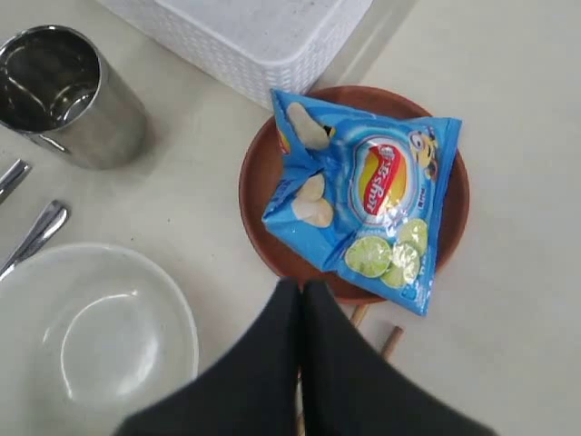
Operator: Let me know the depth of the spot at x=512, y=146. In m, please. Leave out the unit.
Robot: 0.314
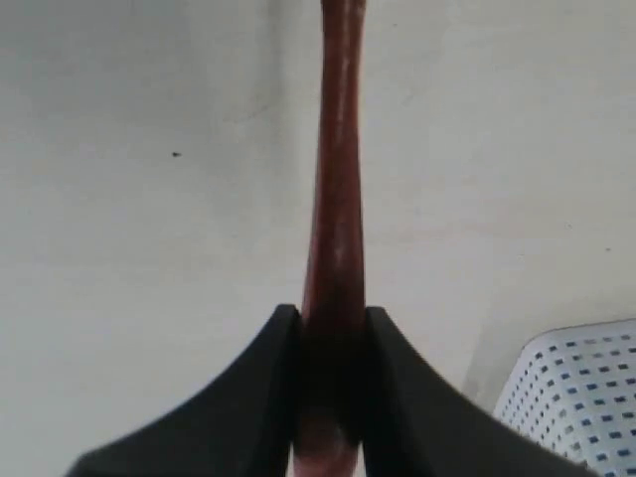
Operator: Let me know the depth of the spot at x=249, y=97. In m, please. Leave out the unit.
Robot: 0.149
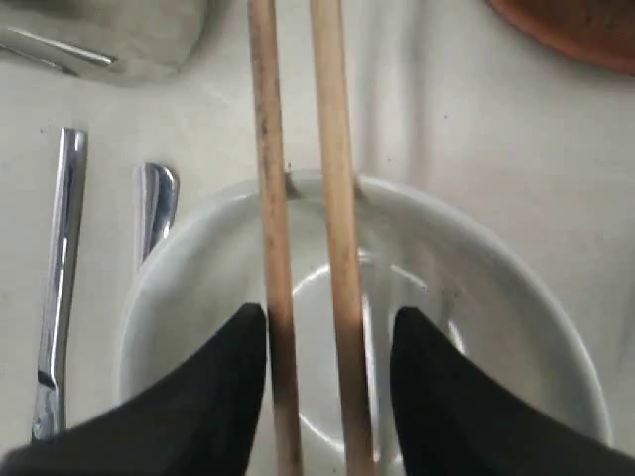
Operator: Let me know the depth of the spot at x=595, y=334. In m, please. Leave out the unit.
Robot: 0.149
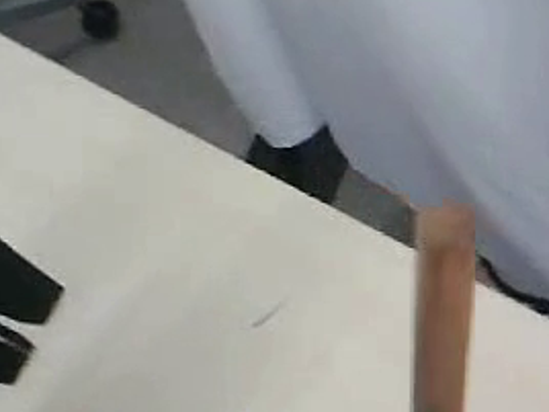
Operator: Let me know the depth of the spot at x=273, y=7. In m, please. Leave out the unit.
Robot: 1.115
